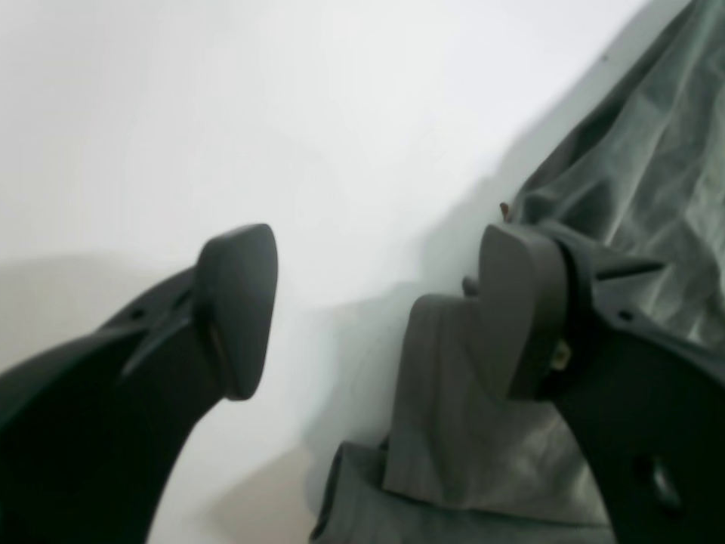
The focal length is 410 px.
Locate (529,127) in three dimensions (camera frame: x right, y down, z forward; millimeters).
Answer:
(68, -59, 163)

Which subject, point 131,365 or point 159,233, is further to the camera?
point 159,233

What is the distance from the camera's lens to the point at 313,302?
0.164 m

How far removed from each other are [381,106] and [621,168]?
0.329 ft

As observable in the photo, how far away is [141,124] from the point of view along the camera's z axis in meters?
0.145

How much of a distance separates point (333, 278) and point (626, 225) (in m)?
0.131

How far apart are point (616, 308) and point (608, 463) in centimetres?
2.9

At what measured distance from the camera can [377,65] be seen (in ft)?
0.496

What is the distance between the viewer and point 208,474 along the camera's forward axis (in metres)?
0.171

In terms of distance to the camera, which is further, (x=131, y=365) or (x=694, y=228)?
(x=694, y=228)

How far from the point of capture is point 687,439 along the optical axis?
0.057m

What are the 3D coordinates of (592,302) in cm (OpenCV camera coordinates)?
(4.3, 0.6, 7.4)

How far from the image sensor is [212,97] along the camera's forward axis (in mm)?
146

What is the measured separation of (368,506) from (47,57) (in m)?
0.190

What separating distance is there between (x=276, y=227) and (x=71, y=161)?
0.230 ft

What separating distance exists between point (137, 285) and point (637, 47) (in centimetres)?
22.0

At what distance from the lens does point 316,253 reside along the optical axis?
0.160 meters

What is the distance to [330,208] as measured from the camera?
158 mm

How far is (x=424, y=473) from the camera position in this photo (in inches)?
5.94

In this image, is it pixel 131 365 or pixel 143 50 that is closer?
pixel 131 365

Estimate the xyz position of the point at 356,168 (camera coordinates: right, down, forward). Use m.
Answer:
(-0.002, -0.039, 0.157)
